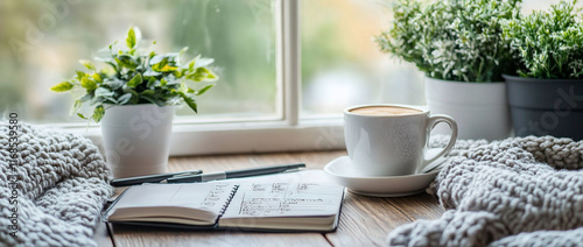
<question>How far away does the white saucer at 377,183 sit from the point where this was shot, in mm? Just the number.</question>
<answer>1110</answer>
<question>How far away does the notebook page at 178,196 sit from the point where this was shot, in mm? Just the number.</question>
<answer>1065</answer>
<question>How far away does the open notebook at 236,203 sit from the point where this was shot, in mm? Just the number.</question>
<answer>1065</answer>
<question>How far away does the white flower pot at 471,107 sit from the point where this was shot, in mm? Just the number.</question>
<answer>1238</answer>
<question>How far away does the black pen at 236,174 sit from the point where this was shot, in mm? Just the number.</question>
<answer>1187</answer>
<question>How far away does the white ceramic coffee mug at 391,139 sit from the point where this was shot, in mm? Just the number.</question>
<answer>1104</answer>
